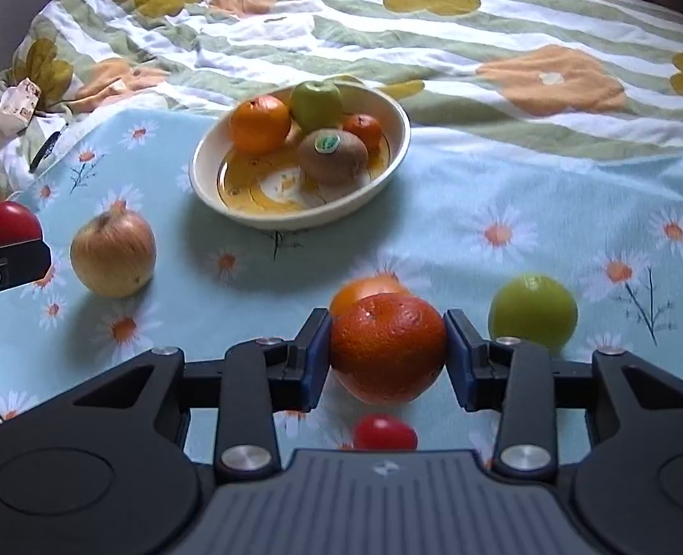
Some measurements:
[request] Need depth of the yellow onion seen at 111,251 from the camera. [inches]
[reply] about 12.9 inches
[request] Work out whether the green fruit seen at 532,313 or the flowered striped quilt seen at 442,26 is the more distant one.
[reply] the flowered striped quilt
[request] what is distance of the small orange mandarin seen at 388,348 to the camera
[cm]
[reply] about 12.0 centimetres
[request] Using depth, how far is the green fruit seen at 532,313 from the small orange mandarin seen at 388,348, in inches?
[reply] about 6.7 inches
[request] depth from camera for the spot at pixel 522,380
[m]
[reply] about 0.082 metres
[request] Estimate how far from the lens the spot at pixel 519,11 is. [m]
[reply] about 0.939 metres
